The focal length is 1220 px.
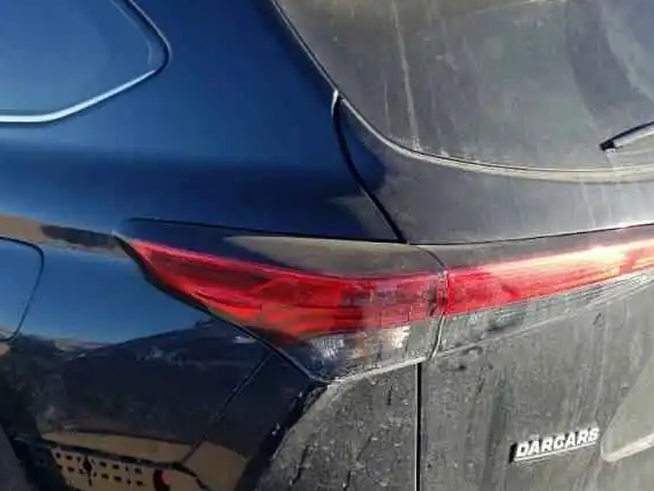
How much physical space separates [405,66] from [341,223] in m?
0.35

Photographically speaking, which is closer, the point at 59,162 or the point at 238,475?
the point at 238,475

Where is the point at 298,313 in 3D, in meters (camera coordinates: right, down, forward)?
(-0.05, 0.11, 2.05)

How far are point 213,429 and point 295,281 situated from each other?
31 centimetres

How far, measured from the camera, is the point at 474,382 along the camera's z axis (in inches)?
84.1

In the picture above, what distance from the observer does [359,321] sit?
203 cm

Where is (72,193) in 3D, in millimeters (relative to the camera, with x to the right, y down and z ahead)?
(-508, -104, 2415)

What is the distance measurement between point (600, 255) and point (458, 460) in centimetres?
44

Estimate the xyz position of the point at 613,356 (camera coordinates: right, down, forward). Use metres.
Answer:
(0.52, 0.21, 2.29)

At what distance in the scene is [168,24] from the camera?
2.40 m

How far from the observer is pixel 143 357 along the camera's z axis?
2.22 m

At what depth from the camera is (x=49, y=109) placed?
261 centimetres

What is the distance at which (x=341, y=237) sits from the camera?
6.83ft

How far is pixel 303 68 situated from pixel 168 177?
0.32 metres

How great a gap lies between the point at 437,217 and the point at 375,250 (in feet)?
0.43

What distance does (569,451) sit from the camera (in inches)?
90.2

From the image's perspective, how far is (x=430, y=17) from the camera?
232 cm

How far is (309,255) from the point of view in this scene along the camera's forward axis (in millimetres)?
2063

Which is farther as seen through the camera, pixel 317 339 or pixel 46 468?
pixel 46 468

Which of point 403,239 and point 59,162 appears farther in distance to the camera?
point 59,162

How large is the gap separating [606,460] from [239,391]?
2.47 feet
